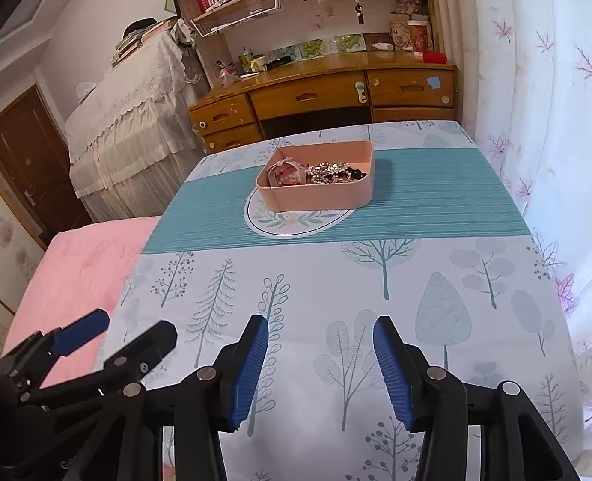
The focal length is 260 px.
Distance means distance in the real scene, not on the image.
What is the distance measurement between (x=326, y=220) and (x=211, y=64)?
5.679ft

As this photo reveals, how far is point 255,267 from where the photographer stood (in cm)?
42.2

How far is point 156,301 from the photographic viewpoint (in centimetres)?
43.3

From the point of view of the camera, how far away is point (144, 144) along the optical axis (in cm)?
156.9

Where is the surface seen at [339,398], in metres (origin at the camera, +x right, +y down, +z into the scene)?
(0.047, 0.180, 0.259)

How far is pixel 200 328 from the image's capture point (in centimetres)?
36.9

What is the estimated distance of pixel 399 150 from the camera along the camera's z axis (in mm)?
552

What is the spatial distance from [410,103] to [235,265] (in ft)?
3.739

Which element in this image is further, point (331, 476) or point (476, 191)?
point (476, 191)

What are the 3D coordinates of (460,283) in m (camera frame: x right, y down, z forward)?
(0.224, 0.056, 0.307)

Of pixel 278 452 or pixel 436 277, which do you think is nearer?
pixel 278 452

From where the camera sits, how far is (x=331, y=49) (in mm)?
1509

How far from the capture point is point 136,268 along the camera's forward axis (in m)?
0.522

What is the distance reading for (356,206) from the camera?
0.451m

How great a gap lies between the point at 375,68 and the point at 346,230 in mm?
1009

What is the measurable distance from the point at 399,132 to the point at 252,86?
3.199 ft

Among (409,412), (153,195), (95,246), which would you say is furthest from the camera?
(153,195)

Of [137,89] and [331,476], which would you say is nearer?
[331,476]

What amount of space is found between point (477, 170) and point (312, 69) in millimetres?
1098

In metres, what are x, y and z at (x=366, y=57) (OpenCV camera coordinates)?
(0.372, -1.063, 1.208)

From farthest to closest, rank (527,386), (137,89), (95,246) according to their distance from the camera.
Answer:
(137,89), (95,246), (527,386)

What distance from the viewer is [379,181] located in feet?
1.607

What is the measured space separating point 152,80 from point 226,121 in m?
0.691
